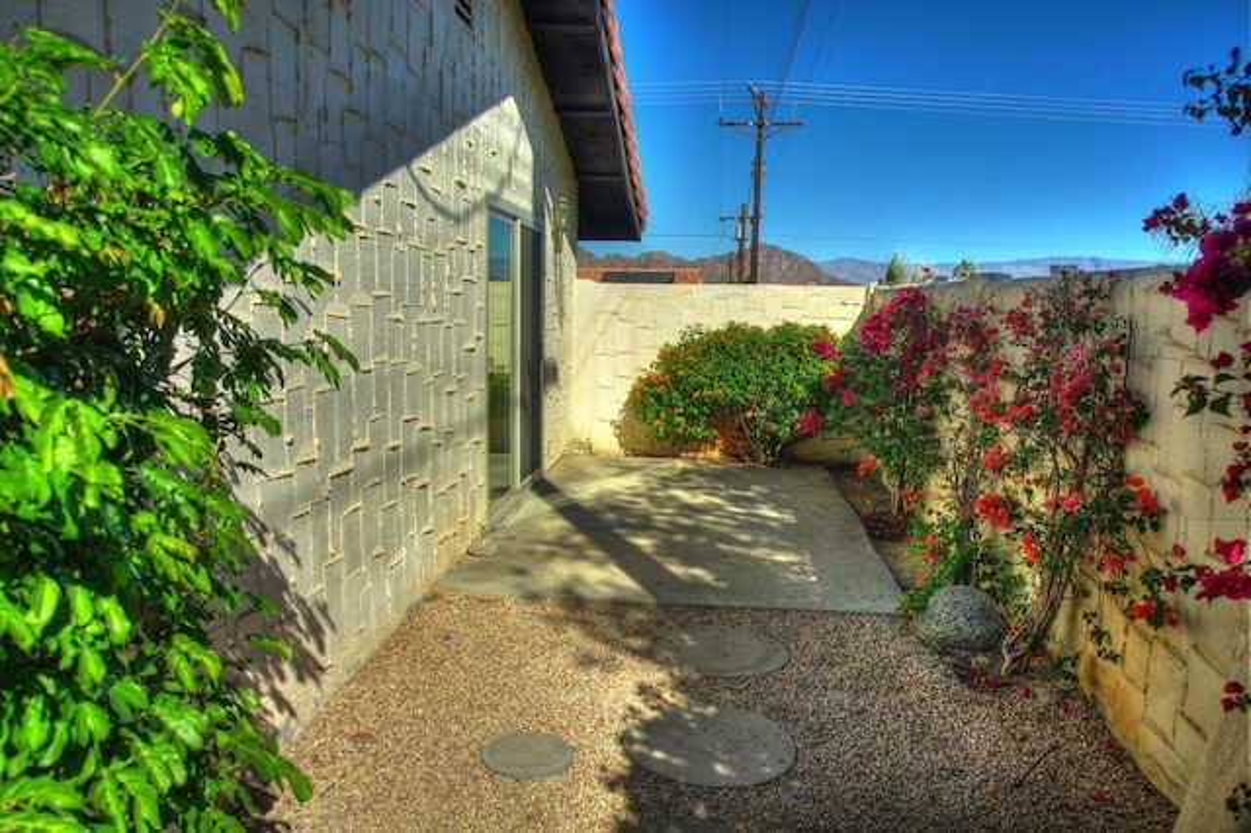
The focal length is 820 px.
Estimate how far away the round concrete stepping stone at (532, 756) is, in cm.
315.2
